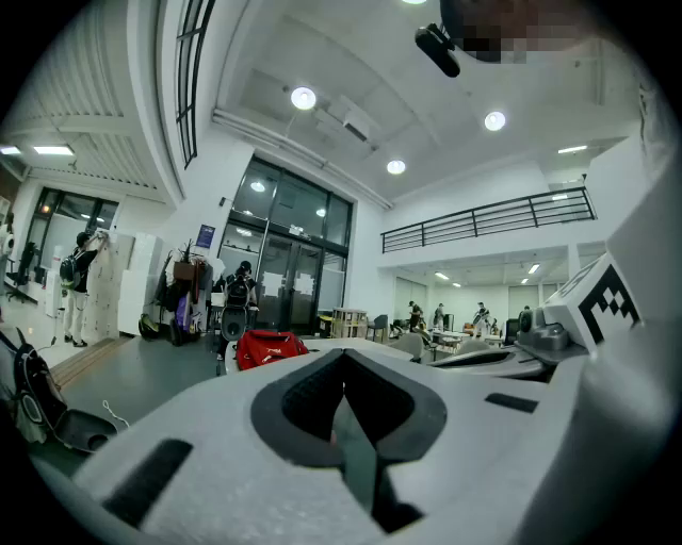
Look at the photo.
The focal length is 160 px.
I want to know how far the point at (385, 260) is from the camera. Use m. 5.264 m.
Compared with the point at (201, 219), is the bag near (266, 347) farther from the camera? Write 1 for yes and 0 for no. 0
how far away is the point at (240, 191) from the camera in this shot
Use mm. 3079 mm.
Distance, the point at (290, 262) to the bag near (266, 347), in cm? 335.1 cm.
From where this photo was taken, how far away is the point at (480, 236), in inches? 123.2 in.
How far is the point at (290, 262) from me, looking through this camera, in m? 3.847 m.
